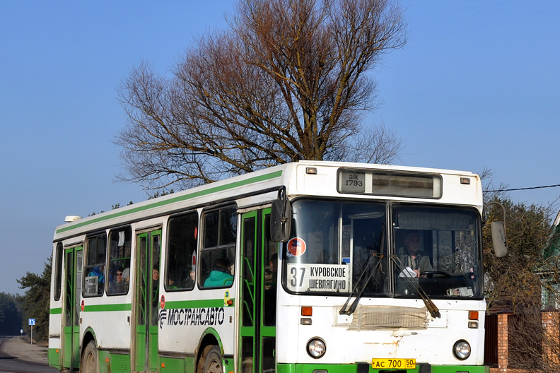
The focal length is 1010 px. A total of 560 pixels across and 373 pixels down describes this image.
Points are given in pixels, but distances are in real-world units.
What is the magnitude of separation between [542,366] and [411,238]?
15.4 m

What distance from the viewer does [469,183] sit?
12522 millimetres

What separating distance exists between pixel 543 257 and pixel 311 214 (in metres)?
27.6

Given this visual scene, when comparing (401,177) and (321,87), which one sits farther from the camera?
(321,87)

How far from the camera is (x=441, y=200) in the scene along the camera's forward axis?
12279 mm

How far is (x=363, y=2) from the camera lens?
36.6 meters

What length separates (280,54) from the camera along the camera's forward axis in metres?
36.0

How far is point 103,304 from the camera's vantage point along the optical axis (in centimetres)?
1742

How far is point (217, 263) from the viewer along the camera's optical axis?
13.3 metres

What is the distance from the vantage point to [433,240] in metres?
12.1

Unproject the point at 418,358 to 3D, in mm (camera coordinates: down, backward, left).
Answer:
(2028, -11804, -1637)

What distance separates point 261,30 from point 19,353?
41204 millimetres

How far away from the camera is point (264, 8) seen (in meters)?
36.0

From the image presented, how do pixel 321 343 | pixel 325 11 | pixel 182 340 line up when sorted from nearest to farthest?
1. pixel 321 343
2. pixel 182 340
3. pixel 325 11

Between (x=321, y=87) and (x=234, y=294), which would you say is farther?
(x=321, y=87)

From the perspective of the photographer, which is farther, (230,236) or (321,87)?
(321,87)

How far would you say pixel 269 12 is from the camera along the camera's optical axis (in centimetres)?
3592

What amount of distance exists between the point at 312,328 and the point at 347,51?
26.1 m

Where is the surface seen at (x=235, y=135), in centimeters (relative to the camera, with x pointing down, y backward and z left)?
(-185, -3663, 162)

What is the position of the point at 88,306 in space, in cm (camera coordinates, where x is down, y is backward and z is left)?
(217, -1827, 347)

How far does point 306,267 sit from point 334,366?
3.85 feet

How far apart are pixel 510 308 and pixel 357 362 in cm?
2665

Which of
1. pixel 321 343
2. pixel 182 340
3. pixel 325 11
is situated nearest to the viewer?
pixel 321 343
